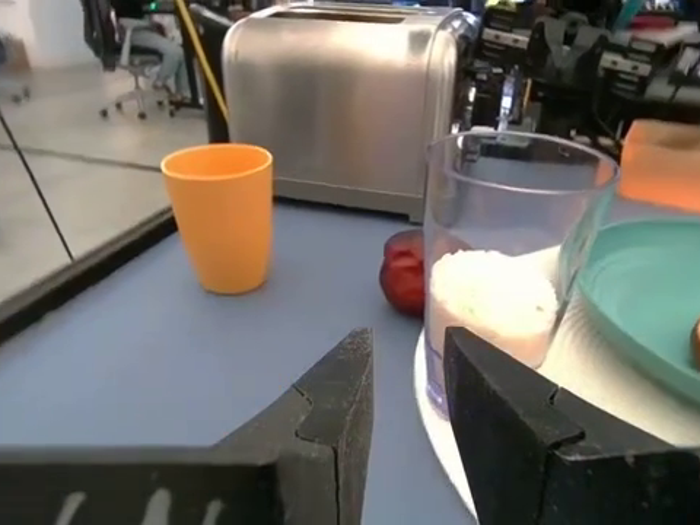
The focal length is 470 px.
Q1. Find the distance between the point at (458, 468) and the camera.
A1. Around 24.4 centimetres.

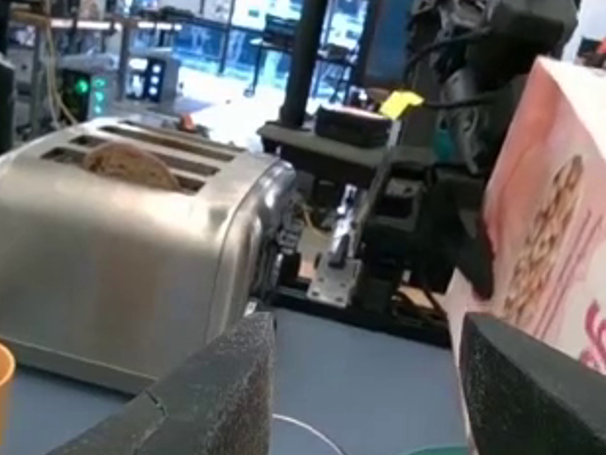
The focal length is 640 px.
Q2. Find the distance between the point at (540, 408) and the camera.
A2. Around 7.6 centimetres.

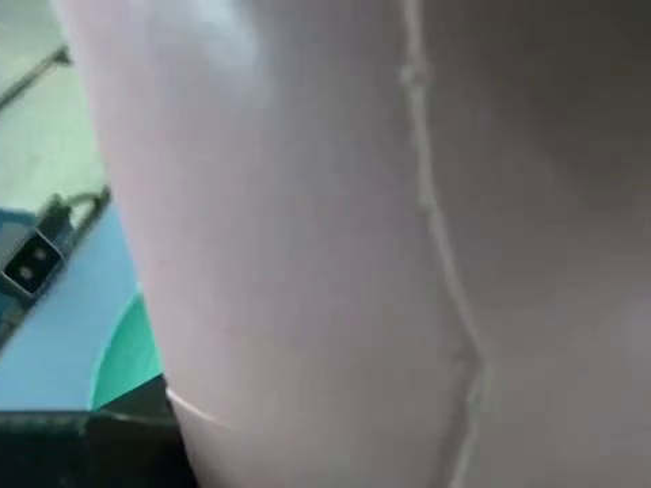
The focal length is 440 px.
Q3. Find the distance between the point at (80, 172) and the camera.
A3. Around 147.0 centimetres.

